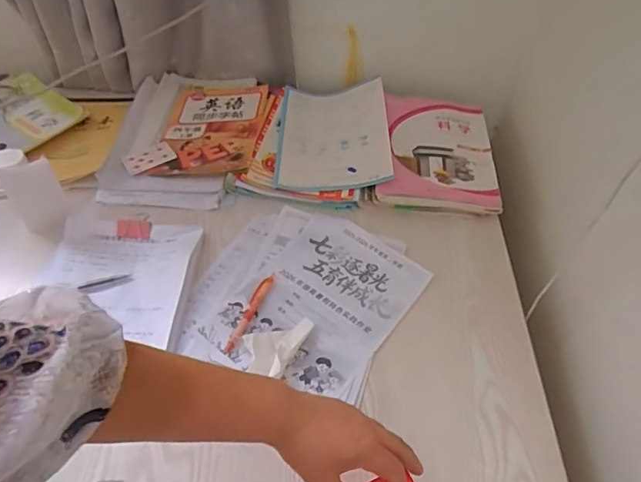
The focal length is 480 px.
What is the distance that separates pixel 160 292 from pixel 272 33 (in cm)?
55.5

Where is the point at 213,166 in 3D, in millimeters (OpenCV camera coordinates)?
(-185, -129, 826)

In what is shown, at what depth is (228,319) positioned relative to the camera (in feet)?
2.16

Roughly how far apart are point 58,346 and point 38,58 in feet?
2.85

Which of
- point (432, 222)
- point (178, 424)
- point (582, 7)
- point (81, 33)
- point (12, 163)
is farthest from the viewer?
point (582, 7)

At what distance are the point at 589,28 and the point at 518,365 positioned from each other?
78.1 centimetres

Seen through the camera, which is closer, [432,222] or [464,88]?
[432,222]

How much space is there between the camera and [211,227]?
30.46 inches

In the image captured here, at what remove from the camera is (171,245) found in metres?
0.73

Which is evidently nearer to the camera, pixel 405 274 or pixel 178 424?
pixel 178 424

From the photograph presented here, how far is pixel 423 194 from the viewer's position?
0.80 metres

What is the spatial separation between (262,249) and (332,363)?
22.0cm

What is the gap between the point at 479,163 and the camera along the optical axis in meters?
0.85

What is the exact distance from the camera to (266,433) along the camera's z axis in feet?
1.29

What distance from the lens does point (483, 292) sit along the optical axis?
70.9cm

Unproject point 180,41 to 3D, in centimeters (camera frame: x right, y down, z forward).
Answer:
(-27.3, -38.9, 92.9)

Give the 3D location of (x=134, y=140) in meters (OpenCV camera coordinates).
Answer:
(-0.342, -0.185, 0.876)

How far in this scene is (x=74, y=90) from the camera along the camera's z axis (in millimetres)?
991

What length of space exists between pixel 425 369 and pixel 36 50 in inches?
36.90

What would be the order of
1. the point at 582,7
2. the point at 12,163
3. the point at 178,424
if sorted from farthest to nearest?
the point at 582,7 > the point at 12,163 > the point at 178,424

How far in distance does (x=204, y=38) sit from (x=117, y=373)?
77.0 centimetres

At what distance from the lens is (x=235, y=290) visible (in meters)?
0.69

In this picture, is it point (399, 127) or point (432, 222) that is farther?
point (399, 127)
